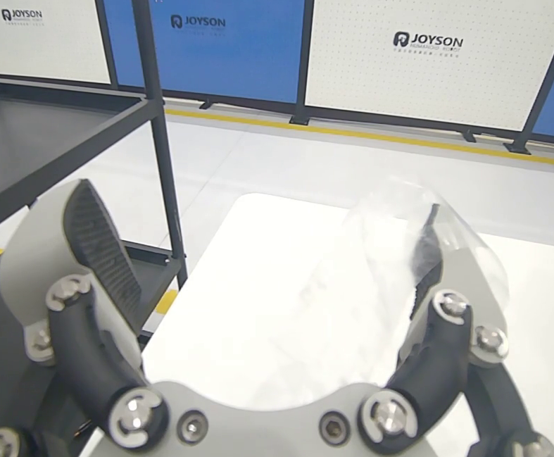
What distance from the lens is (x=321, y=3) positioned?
1.92 meters

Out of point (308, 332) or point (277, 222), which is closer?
point (308, 332)

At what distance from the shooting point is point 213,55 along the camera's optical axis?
2.21 m

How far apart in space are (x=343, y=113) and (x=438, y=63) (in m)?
0.65

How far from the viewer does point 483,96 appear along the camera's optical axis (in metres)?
2.10

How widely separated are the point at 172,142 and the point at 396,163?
136.5 centimetres

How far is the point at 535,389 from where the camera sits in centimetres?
30.0

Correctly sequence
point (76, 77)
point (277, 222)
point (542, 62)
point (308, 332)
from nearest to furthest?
1. point (308, 332)
2. point (277, 222)
3. point (542, 62)
4. point (76, 77)

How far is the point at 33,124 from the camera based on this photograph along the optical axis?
18.06 inches

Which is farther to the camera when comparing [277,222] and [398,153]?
[398,153]

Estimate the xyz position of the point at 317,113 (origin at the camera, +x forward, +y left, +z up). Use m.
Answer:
(2.348, -0.290, 0.823)

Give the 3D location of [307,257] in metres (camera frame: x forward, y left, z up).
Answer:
(0.412, -0.037, -0.034)

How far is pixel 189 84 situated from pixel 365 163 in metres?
1.42

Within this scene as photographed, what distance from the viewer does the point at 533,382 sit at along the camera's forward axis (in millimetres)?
305

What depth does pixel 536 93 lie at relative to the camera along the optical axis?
2025 millimetres

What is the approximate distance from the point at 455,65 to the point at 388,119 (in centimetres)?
50.8

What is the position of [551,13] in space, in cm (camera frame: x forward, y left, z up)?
(174.4, -156.7, 120.9)

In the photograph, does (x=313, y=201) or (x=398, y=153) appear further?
(x=398, y=153)

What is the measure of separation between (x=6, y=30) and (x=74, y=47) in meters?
0.61

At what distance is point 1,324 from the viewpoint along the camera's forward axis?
0.59m

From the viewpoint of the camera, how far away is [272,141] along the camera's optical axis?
212.4cm

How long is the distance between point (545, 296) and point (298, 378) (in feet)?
0.97

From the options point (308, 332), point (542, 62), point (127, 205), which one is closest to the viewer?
point (308, 332)
